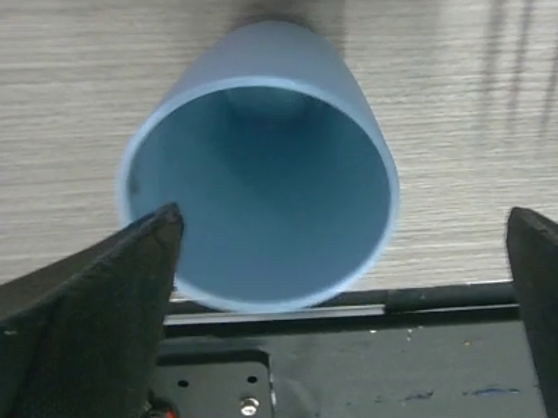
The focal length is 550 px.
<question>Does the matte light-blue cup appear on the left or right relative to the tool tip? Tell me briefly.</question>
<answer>To center on the matte light-blue cup, the arm must translate left.</answer>
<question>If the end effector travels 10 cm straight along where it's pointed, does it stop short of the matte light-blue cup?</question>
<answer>no</answer>
